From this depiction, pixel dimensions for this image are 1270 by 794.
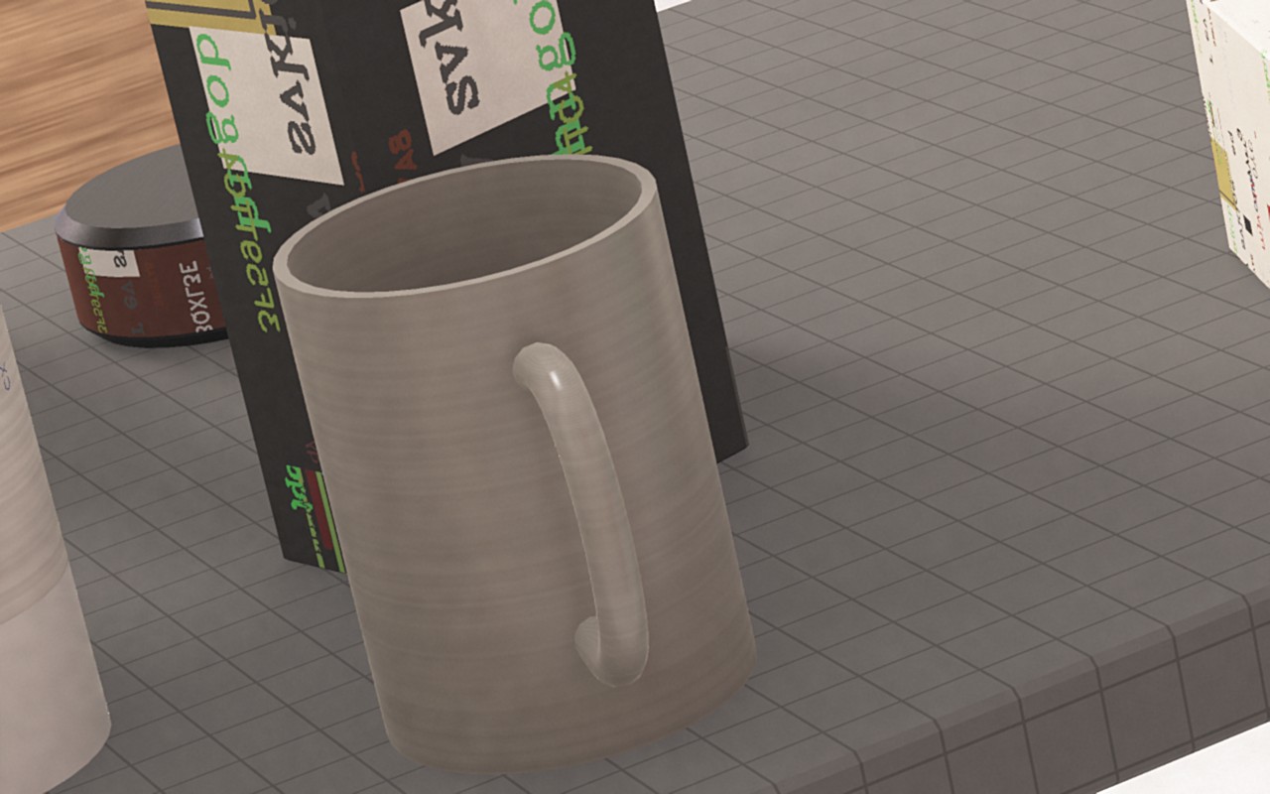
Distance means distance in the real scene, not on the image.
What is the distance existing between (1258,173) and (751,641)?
208mm

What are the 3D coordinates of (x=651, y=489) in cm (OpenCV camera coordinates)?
(0.3, 1.9, 102.7)

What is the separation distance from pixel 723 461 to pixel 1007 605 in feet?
0.439

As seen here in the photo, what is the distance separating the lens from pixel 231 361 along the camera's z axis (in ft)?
4.361

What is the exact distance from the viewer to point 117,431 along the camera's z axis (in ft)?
4.250

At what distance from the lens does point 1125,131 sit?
1355 millimetres

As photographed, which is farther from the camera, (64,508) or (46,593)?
(64,508)

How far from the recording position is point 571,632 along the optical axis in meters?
1.026

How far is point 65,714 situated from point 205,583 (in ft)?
0.330

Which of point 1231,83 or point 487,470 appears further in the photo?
point 1231,83

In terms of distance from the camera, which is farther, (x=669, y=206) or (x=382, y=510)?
(x=669, y=206)

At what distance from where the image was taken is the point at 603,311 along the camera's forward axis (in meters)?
1.013

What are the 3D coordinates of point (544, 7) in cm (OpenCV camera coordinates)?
(-2.1, -8.8, 112.8)

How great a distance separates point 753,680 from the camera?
105.8cm

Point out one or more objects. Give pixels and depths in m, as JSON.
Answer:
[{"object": "mug", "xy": [518, 463], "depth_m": 1.013}]

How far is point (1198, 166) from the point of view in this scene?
131.5 centimetres

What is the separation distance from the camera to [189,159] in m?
1.146

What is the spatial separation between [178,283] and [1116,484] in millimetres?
322
